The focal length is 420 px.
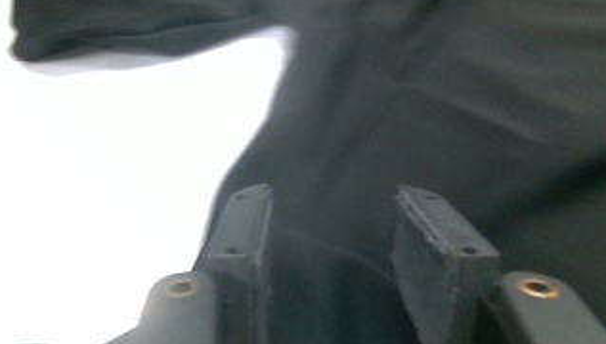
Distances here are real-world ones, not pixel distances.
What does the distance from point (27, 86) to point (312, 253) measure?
176mm

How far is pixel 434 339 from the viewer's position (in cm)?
7.6

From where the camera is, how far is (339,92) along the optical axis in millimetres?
180

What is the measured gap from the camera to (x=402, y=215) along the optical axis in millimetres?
95

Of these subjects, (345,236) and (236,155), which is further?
(236,155)

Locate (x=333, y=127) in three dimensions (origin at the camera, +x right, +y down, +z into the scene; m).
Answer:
(0.012, -0.018, 0.170)

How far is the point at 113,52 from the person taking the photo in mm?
214

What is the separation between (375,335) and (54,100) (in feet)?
0.605

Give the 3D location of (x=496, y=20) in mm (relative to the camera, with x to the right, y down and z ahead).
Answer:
(90, -71, 199)

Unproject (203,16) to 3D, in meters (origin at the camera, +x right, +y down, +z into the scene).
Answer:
(-0.050, -0.078, 0.211)

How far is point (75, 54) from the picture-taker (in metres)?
0.216

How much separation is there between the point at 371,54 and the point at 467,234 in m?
0.129

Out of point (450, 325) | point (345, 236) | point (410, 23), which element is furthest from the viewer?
point (410, 23)

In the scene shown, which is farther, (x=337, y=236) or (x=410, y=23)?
(x=410, y=23)

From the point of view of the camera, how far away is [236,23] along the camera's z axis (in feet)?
0.701

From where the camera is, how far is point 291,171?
157mm

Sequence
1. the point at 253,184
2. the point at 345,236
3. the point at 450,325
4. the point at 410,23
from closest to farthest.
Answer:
the point at 450,325
the point at 345,236
the point at 253,184
the point at 410,23

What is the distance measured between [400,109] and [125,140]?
11.8 cm

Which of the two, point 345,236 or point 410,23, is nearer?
point 345,236

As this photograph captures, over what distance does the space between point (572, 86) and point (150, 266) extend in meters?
0.180

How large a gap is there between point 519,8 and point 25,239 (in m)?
0.238

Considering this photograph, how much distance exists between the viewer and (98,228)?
15.7 centimetres

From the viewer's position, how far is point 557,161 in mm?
152
